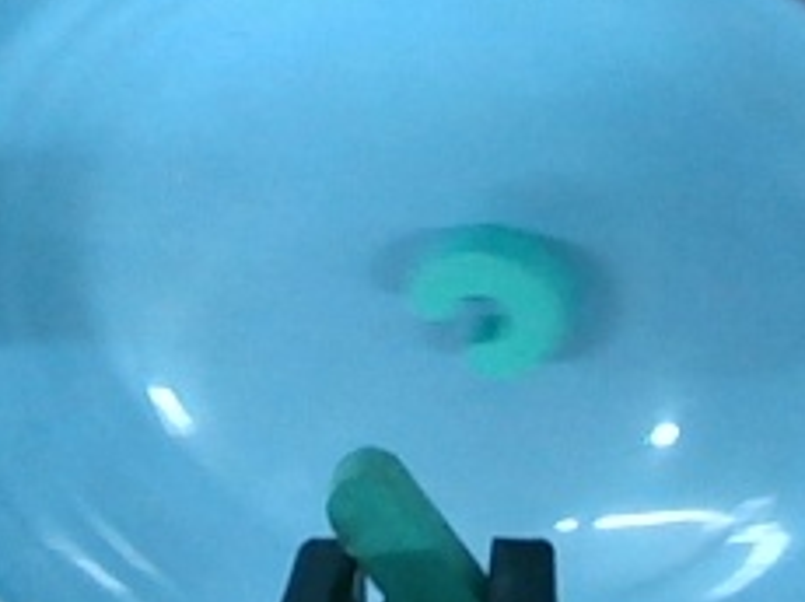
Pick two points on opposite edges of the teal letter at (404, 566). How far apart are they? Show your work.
Real size ≈ 1.2 cm
Edges: (363, 576), (468, 552)
Apparent size = √((468 − 363)² + (576 − 552)²) = 108 px
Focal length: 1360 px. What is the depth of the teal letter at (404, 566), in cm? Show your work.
Depth = focal length × real size ÷ apparent size = 1360 × 1.2 ÷ 108 = 15.1 cm
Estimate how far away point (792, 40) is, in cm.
17.8
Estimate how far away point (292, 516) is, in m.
0.252
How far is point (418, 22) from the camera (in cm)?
20.0
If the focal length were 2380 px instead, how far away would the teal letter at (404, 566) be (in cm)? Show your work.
Depth = focal length × real size ÷ apparent size = 2380 × 1.2 ÷ 108 = 26.4 cm
